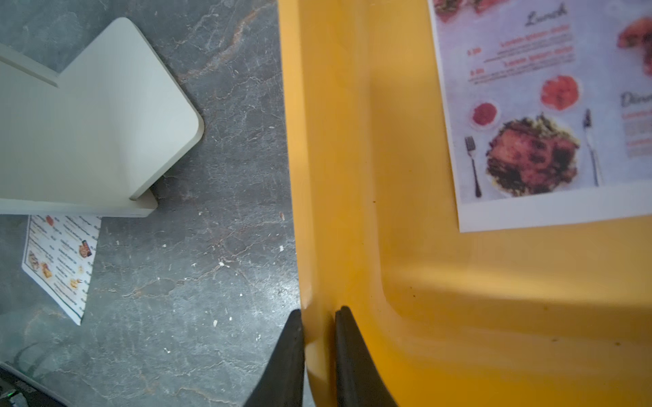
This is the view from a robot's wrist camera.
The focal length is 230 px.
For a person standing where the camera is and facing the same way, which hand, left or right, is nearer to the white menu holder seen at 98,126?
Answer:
Left.
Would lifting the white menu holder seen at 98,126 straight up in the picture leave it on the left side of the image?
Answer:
Yes.
